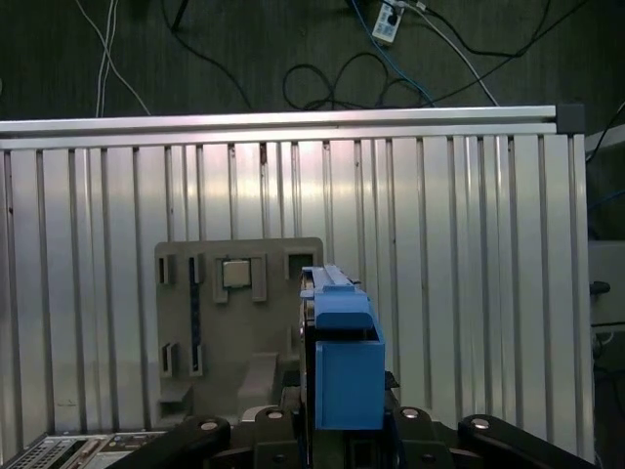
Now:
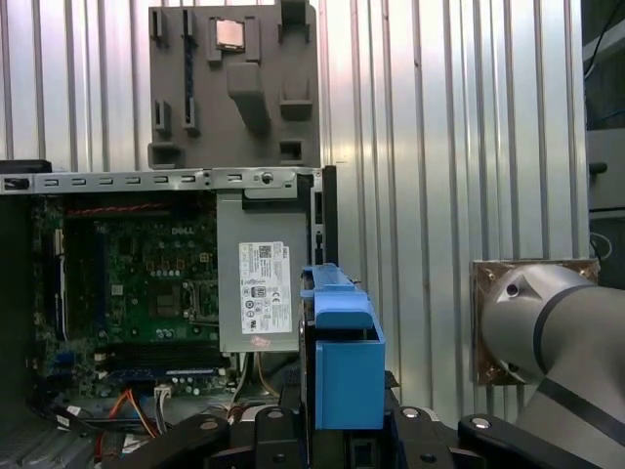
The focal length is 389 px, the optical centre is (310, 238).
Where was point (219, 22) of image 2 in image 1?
[225, 263]
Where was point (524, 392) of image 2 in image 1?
out of view
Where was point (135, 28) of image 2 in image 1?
[141, 260]
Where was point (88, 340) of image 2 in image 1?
out of view
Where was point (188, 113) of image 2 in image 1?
[196, 357]
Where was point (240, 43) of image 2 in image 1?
[247, 281]
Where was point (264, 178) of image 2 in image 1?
out of view
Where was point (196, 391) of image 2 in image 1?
out of view
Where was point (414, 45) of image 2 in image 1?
[421, 271]
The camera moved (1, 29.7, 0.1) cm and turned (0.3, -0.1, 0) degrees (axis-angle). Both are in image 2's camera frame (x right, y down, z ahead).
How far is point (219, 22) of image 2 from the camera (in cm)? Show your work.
In image 1: (225, 263)
Lens distortion: small
Without the rotation = (225, 263) rotated by (-0.3, 0.1, 0) degrees = (226, 265)
Shift in y = 265 − 22 = 243 px
Pixels from centre = 265 − 238 = 27 px
Depth = (focal length × move down − pixels from centre × move ahead) ÷ shift = (389 × 29.7 − 27 × 0.1) ÷ 243 = (11553.3 − 2.7) ÷ 243 = 11550.6 ÷ 243 = 47.5 cm
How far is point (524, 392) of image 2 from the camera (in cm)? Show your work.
In image 1: out of view, so can't triangulate
Estimated depth ≈ 49.9 cm
